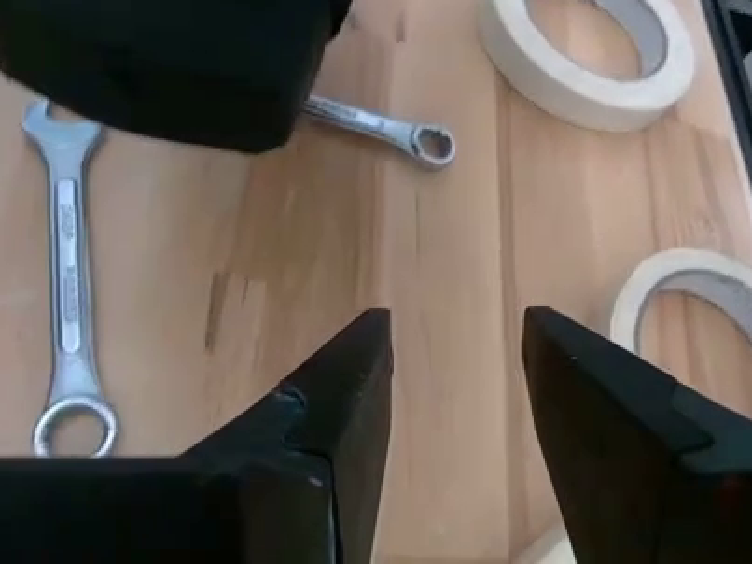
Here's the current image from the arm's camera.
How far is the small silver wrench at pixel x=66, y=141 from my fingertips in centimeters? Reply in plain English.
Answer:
About 16.4 cm from the small silver wrench at pixel x=66, y=141.
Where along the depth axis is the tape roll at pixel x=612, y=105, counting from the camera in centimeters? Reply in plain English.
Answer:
I'd say 27.2 cm.
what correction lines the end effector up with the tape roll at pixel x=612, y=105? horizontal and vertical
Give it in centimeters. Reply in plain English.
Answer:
8.3 cm right and 1.7 cm up.
